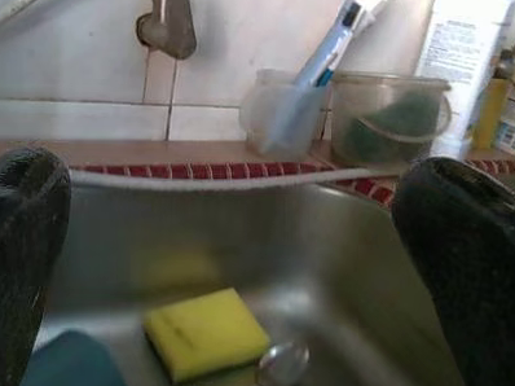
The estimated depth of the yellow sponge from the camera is 17.7 inches.
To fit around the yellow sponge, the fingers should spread 2.5 inches.
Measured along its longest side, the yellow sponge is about 3.7 inches.
